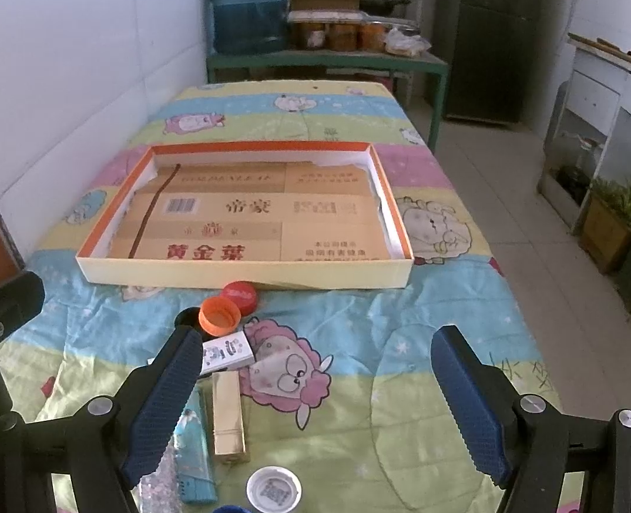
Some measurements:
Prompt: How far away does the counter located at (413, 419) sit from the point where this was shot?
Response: 0.22m.

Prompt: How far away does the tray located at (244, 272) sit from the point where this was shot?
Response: 0.29m.

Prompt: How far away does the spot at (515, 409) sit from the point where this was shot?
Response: 0.07m.

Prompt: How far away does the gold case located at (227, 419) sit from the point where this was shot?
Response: 0.20m.

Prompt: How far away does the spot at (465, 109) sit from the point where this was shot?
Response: 2.03m.

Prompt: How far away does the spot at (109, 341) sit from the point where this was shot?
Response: 0.25m.

